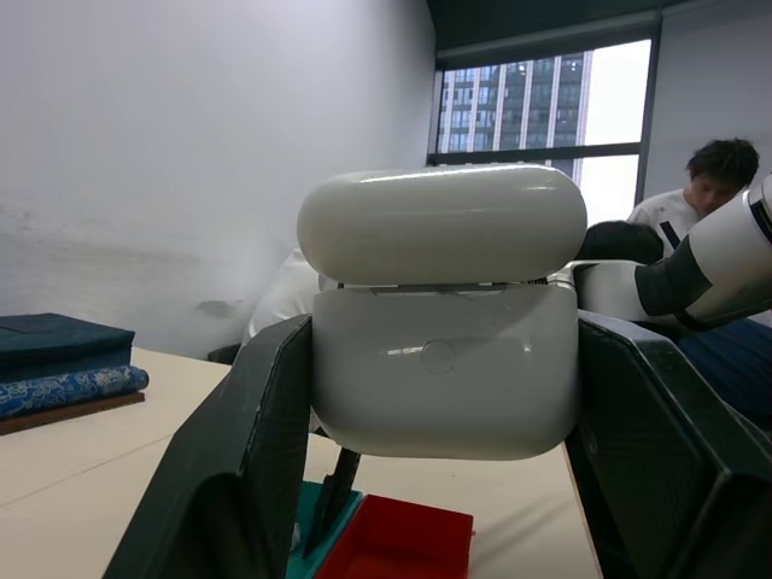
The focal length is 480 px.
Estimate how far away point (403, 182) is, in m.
0.084
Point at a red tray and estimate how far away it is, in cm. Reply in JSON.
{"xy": [376, 549], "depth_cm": 31.4}
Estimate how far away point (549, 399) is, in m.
0.082
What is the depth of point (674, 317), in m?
0.311
